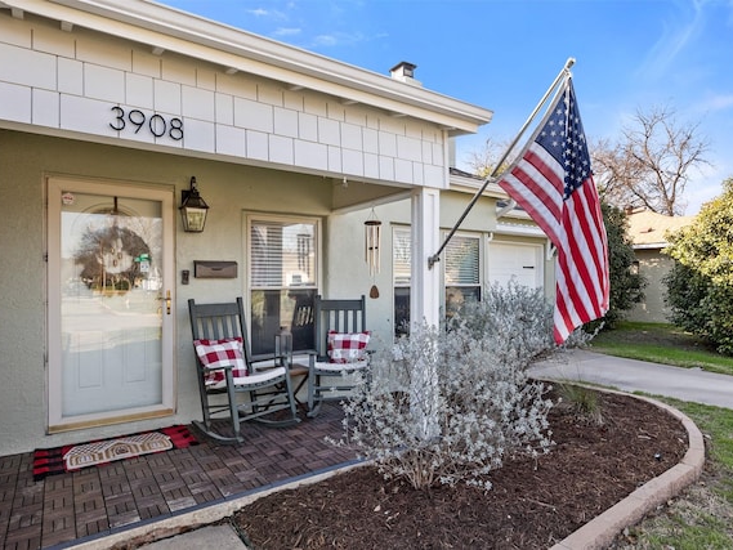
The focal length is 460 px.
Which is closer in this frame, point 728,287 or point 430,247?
point 430,247

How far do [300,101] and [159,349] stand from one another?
265 cm

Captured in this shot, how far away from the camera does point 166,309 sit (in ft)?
14.3

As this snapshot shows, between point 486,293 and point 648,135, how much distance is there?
18436 millimetres

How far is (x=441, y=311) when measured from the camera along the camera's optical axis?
6.36m

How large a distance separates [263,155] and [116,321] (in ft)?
7.32

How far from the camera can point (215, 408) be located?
4.51 m

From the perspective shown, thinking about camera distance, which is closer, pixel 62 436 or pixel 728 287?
pixel 62 436

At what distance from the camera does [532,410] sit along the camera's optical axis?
2815 millimetres

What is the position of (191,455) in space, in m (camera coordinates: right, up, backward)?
(-1.36, -1.40, -3.63)

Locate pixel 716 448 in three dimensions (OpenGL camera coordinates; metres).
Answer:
(2.83, -1.40, -3.66)

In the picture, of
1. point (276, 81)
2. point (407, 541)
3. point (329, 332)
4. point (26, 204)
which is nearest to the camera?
point (407, 541)

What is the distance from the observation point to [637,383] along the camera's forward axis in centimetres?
591

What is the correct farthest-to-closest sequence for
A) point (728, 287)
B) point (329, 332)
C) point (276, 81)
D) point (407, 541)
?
1. point (728, 287)
2. point (329, 332)
3. point (276, 81)
4. point (407, 541)

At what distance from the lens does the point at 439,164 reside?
395 cm

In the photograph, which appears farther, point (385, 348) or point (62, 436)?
point (62, 436)

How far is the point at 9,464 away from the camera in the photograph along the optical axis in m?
3.47

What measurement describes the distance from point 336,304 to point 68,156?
2849mm

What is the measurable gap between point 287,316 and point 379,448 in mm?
2597

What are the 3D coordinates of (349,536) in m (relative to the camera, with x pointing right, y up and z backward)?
(-0.09, -1.37, -2.44)

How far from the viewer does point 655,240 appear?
14329mm

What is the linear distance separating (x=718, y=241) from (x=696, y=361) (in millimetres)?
2220

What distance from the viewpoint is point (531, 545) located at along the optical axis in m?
2.35
